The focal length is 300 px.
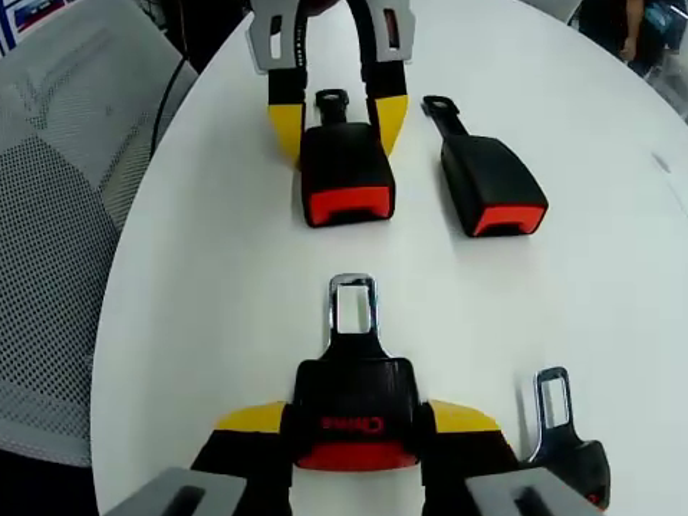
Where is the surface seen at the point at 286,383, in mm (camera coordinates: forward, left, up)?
(127, 26, -55)

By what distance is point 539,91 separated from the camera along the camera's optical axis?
28.6 centimetres

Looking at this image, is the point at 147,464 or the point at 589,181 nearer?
the point at 147,464

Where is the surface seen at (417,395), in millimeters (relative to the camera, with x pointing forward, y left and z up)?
(111, -29, -55)

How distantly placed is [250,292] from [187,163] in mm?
137

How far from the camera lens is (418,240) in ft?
0.544

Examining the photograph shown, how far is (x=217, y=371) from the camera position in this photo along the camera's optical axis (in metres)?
0.129

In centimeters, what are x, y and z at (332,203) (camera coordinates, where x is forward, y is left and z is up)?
(15.4, 0.6, 2.8)

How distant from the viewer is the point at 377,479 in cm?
10.2

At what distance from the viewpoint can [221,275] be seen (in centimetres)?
15.7

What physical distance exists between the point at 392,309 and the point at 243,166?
14.5 cm

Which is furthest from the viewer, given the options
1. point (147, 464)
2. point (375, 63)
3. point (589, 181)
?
point (589, 181)

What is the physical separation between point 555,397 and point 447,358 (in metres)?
0.064

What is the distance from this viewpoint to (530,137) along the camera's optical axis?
0.742 feet

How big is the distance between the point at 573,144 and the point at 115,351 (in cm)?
40.8

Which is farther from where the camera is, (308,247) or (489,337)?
(308,247)

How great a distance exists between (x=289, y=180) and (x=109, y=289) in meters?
0.140

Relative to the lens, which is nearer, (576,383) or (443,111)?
(576,383)

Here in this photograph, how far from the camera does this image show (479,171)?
15.8 centimetres

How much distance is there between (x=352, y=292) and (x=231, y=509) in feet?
0.372

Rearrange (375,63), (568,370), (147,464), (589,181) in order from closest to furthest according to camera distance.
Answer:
(147,464), (568,370), (375,63), (589,181)

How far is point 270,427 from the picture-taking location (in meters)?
0.082

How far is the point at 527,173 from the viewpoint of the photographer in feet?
0.507
